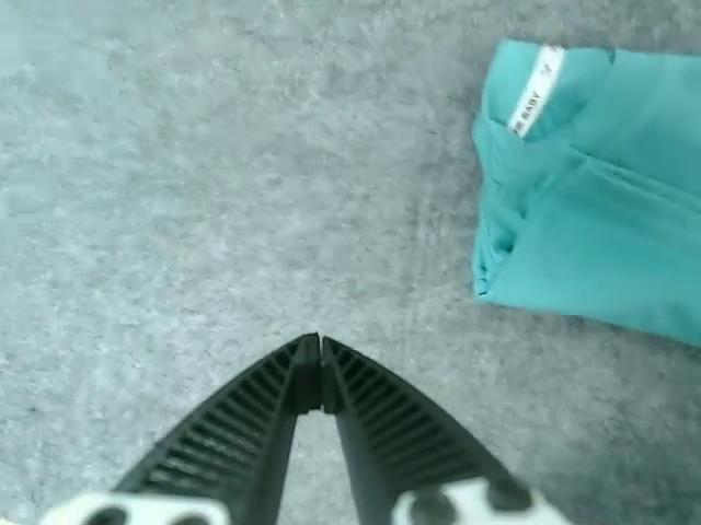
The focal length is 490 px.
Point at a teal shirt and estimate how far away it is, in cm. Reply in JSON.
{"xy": [589, 226], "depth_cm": 23.0}
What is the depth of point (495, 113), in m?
0.239
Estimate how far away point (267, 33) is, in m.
0.274
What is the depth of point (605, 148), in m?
0.229
